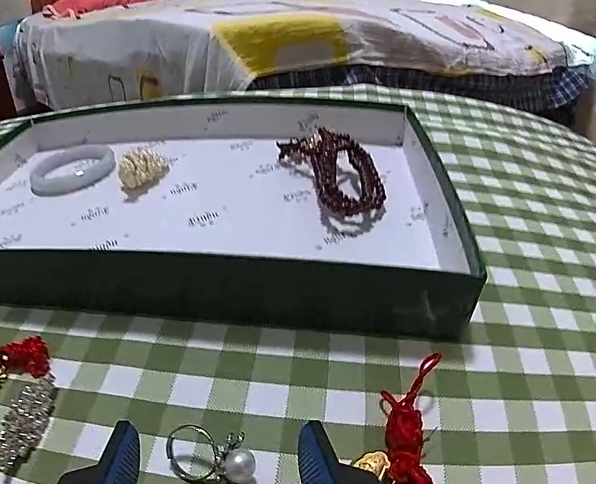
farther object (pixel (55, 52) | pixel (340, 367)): pixel (55, 52)
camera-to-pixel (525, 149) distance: 0.36 meters
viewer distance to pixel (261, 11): 0.68 meters
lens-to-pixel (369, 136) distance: 0.34 meters
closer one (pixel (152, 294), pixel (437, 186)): pixel (152, 294)
